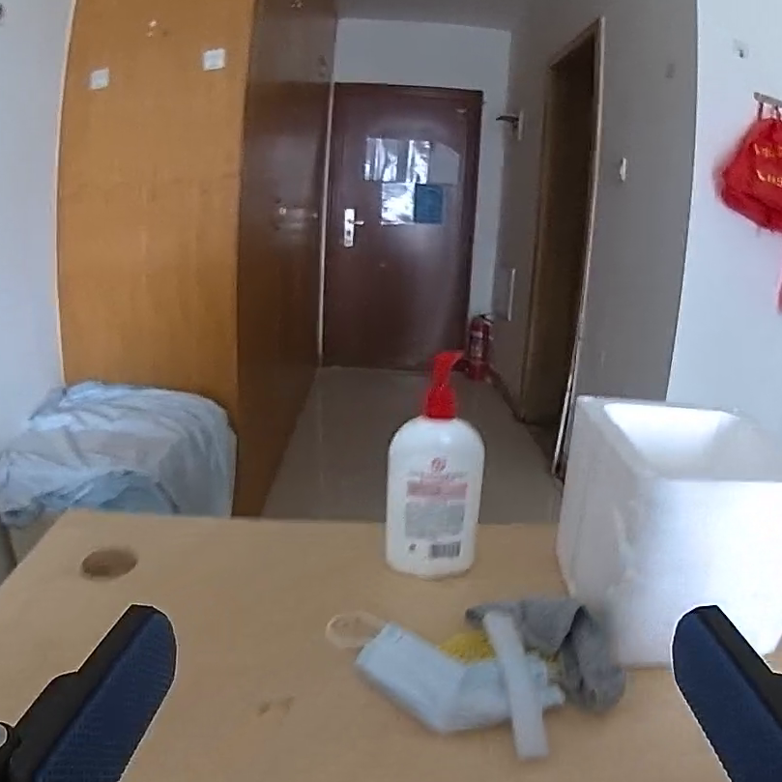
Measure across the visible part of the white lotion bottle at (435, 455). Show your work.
True size ~ 19.3 cm
Edges: (430, 577), (441, 354)
Size in the image = sqrt((441 - 430)**2 + (577 - 354)**2) = 223 px
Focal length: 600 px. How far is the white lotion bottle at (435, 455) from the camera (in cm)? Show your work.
Depth = focal length * true size / size in the image = 600 * 19.3 / 223 = 51.9 cm
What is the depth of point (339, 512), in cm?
216.0
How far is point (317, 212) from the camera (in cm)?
334.2
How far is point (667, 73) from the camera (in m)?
1.482
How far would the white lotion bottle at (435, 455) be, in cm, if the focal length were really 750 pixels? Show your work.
Depth = focal length * true size / size in the image = 750 * 19.3 / 223 = 64.9 cm
